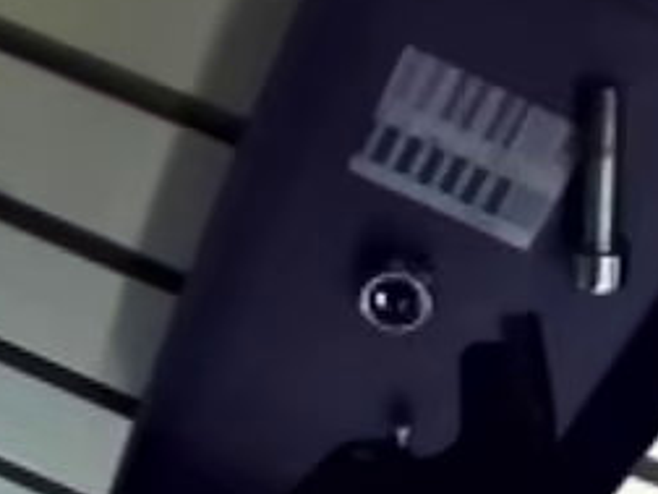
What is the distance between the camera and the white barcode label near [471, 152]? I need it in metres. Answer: 0.243 metres
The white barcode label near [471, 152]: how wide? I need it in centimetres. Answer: 3.5 centimetres
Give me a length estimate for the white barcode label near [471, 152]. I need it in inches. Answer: 2.0 inches
